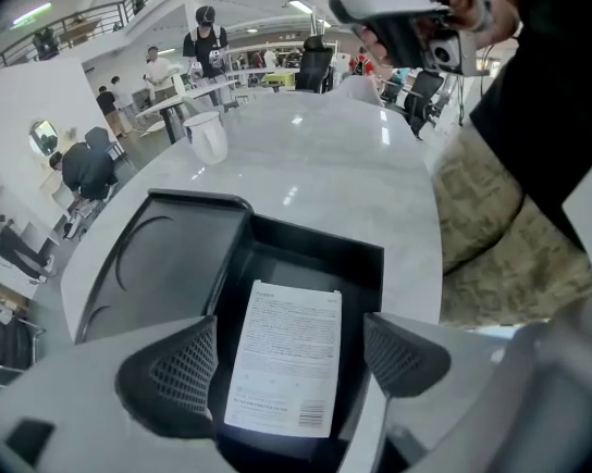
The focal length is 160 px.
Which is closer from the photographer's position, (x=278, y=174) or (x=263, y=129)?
(x=278, y=174)

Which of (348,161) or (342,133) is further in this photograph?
(342,133)

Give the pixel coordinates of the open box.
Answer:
[316,252]

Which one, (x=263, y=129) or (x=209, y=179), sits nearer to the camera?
(x=209, y=179)

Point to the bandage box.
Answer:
(285,357)

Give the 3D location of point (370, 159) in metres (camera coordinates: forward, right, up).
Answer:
(0.334, 0.169, 0.176)

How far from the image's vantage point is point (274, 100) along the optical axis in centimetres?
61.0

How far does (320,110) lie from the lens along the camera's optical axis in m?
0.520

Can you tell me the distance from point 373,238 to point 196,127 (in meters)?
0.354

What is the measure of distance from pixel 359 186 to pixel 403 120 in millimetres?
582

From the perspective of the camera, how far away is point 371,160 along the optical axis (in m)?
0.331

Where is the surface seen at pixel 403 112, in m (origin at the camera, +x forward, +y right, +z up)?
(1.480, 1.287, 1.491)

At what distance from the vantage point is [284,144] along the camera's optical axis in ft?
1.196

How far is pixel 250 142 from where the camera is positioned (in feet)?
1.218

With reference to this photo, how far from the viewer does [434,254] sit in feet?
0.675

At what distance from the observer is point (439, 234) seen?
22.6 cm

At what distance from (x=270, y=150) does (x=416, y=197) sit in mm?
323

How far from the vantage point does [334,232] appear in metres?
0.228

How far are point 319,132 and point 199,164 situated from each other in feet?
1.048
